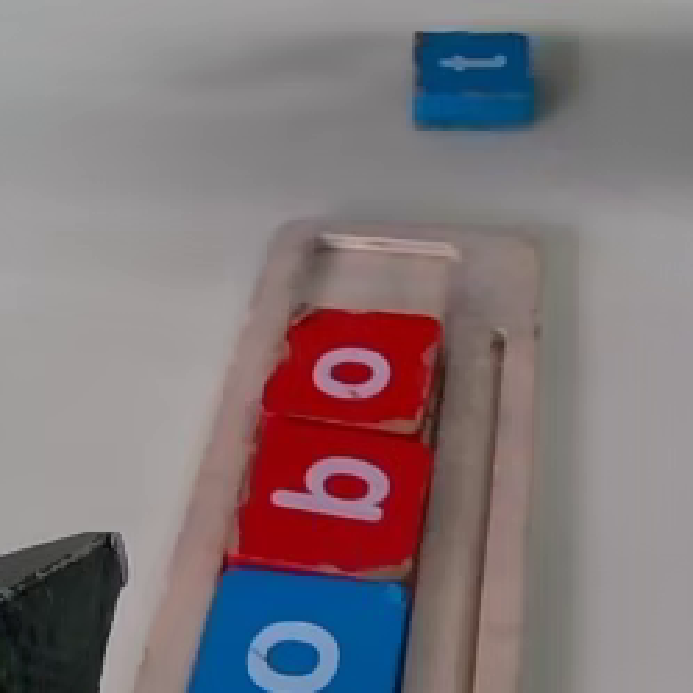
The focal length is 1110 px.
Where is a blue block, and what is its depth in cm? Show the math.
Pixel: (299, 660)
Edges: (202, 648), (398, 674)
Size in pixels = sqrt((398 - 202)^2 + (674 - 648)^2) = 198 px
True size: about 3.1 cm
Distance from the camera = focal length * true size / size in pixels = 1110 * 3.1 / 198 = 17.4 cm
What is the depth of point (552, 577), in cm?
19.3
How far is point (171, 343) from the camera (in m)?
0.228
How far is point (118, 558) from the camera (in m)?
0.099
